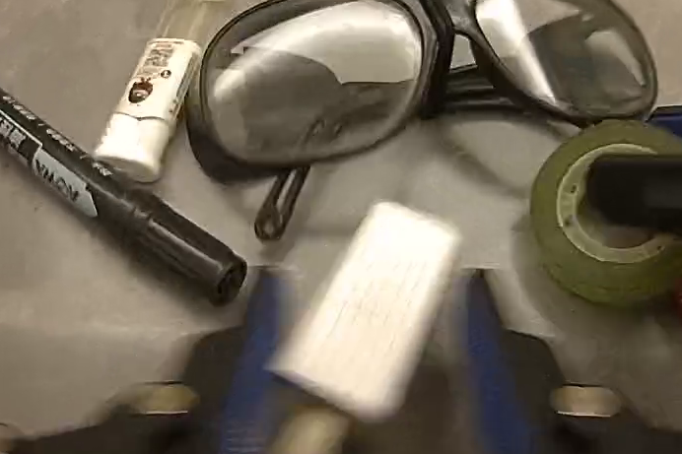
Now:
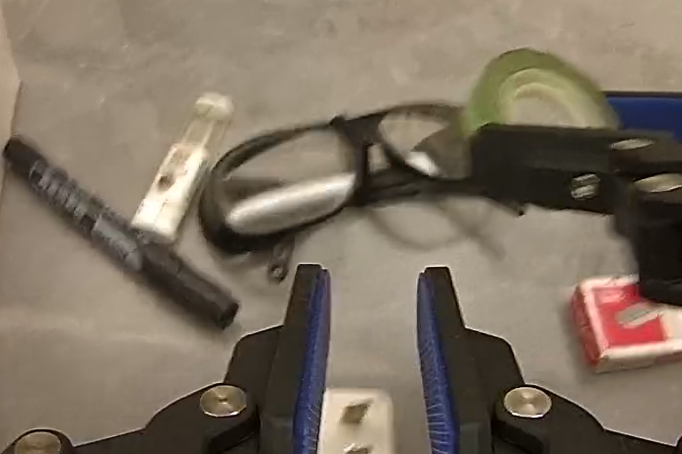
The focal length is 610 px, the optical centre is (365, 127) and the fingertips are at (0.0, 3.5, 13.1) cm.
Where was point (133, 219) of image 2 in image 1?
[98, 143]
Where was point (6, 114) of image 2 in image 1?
out of view
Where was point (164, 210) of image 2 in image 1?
[140, 128]
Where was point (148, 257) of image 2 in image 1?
[106, 199]
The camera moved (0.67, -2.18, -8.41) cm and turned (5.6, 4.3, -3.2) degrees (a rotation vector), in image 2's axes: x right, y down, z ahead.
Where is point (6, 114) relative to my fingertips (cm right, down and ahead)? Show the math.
Same point in image 1: out of view, so can't triangulate
Depth by eye: about 25.2 cm
Right of the camera: about -17.0 cm
Down from the camera: about -0.6 cm
Offset = (right, down, depth) - fingertips = (-17.0, -0.6, 25.2) - (0.0, 3.5, 13.1) = (-17.0, -4.1, 12.1) cm
Would the fingertips close on that exact spot? no
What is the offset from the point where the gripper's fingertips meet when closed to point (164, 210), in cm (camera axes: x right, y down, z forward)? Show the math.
Same point in image 1: (140, 128)
Lens distortion: small
Corrected for the turn = (140, 128) rotated by (-5.6, -4.3, 3.2) degrees = (84, 174)
Shift in x = 84 - 164 = -80 px
Pixels from centre = 84 - 365 = -281 px
Depth = (focal length * move right - pixels from centre * move ahead) / shift = (610 * 0.67 - (-281) * (-8.41)) / (-80) = (408.7 - 2363.21) / (-80) = -1954.51 / (-80) = 24.4 cm
Right of the camera: about -8.4 cm
Down from the camera: about 3.5 cm
Offset = (right, down, depth) - fingertips = (-8.4, 3.5, 24.4) - (0.0, 3.5, 13.1) = (-8.4, 0.0, 11.3) cm
Would the fingertips close on that exact spot? no
